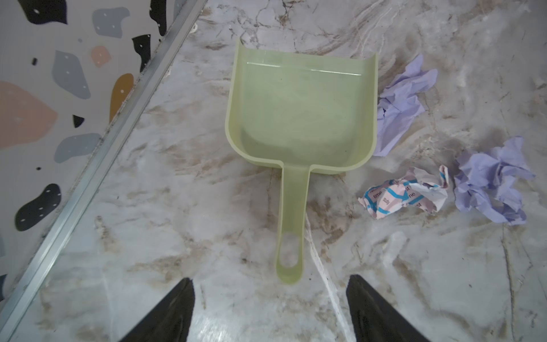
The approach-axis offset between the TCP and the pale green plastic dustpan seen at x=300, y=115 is 4.8 in.
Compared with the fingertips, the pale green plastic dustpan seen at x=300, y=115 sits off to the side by 1.2 in to the right.
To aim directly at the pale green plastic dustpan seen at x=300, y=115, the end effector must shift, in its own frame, up.
